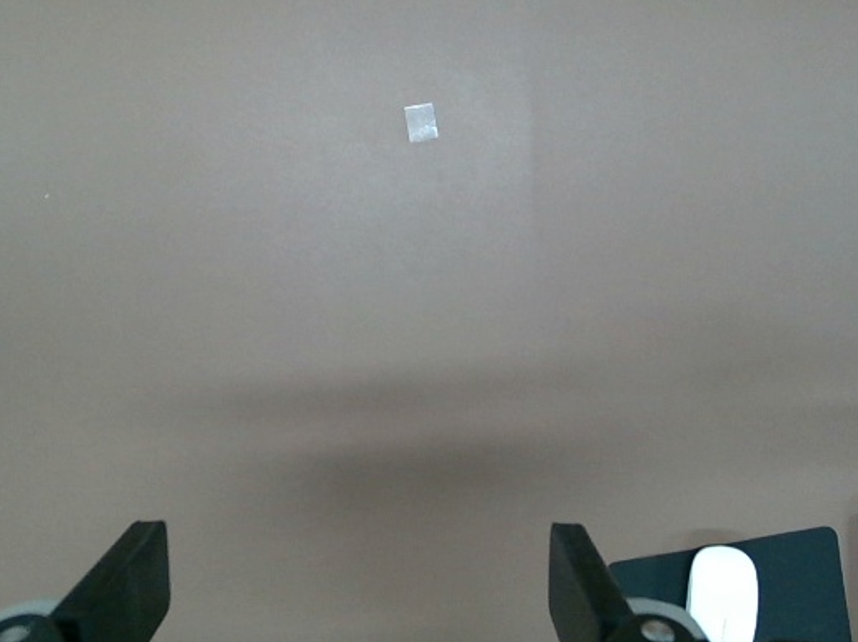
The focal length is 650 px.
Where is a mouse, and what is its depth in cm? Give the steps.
Pixel: (723, 579)
Endpoints: (686, 600), (756, 605)
Size in pixels = √((756 - 686)² + (605 - 600)²) = 70 px
Real size ≈ 6.0 cm
Distance from the camera = focal length × real size / size in pixels = 650 × 6.0 / 70 = 55.7 cm
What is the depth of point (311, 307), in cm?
55.5
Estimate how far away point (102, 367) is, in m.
0.56
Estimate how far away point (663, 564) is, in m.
0.57
